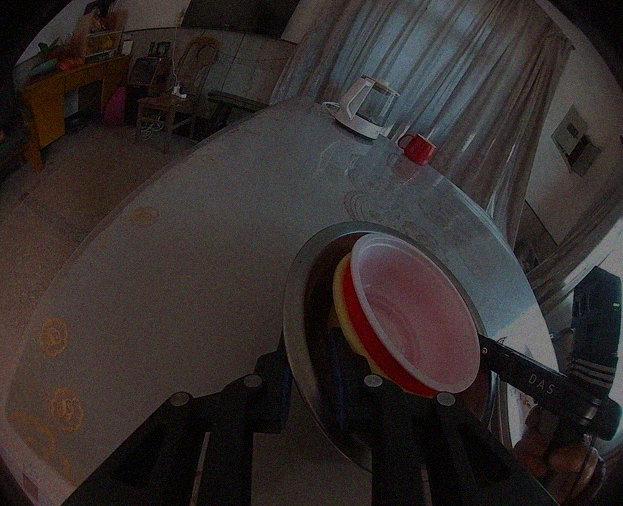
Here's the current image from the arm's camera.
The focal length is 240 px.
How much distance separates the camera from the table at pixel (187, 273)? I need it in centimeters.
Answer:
15.2 centimeters
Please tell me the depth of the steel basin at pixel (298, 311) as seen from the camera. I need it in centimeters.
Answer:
10.6 centimeters
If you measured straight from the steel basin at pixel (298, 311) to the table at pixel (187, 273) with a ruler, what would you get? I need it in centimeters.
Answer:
9.4 centimeters
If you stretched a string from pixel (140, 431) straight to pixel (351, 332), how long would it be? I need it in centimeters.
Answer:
9.5 centimeters
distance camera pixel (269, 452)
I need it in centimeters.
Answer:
10.5 centimeters
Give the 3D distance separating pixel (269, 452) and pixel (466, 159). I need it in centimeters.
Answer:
207.3 centimeters
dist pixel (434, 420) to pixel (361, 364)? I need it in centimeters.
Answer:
3.8 centimeters
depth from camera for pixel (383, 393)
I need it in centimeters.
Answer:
7.0 centimeters
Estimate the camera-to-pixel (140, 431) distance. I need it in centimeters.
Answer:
4.6 centimeters
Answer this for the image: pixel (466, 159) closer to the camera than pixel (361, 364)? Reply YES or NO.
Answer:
NO
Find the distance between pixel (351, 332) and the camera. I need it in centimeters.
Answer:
10.7 centimeters
